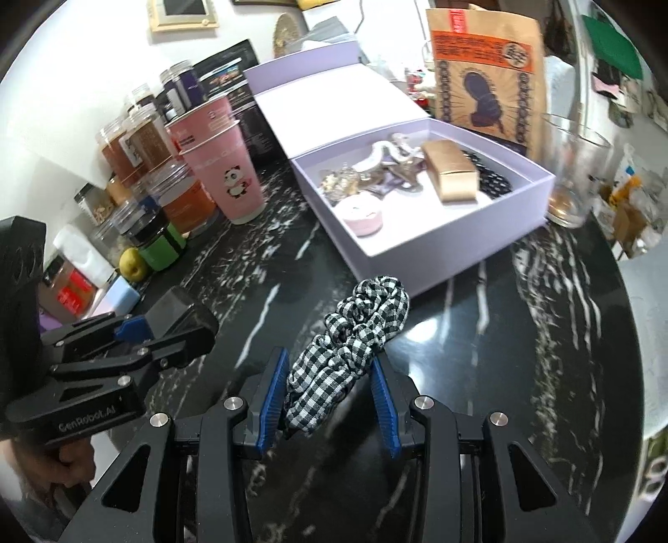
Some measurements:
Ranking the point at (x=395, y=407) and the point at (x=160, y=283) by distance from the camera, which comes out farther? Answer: the point at (x=160, y=283)
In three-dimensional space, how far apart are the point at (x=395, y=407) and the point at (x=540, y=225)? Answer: 26.2 centimeters
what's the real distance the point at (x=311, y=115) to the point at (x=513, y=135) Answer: 28.5 centimeters
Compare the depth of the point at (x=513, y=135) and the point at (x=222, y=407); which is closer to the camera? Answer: the point at (x=222, y=407)
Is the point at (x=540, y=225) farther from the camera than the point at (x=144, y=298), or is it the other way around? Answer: the point at (x=144, y=298)
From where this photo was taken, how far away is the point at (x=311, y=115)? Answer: 32.2 centimeters
